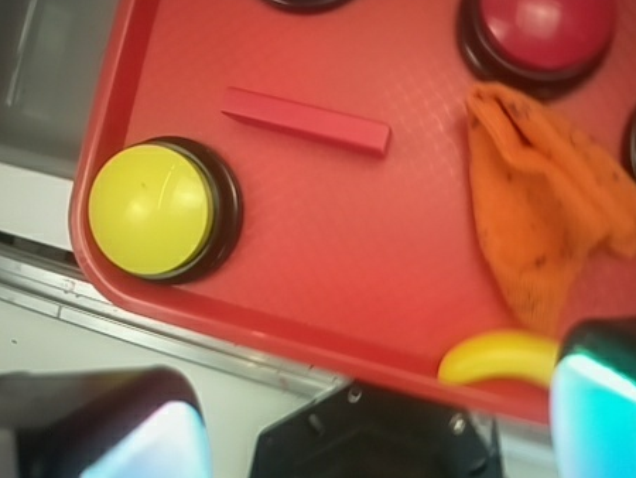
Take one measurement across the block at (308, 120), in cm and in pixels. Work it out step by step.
Real span ≈ 9.0 cm
Endpoints: (223, 98), (389, 141)
Apparent span = √((389 - 223)² + (141 - 98)²) = 171 px
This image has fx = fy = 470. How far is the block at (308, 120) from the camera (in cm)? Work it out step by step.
Depth = focal length · real span / apparent span = 470 · 9.0 / 171 = 24.7 cm
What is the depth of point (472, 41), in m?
0.252
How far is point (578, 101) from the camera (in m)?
0.262
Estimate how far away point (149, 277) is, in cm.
26.3
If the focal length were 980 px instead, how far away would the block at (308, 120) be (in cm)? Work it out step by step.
Depth = focal length · real span / apparent span = 980 · 9.0 / 171 = 51.6 cm
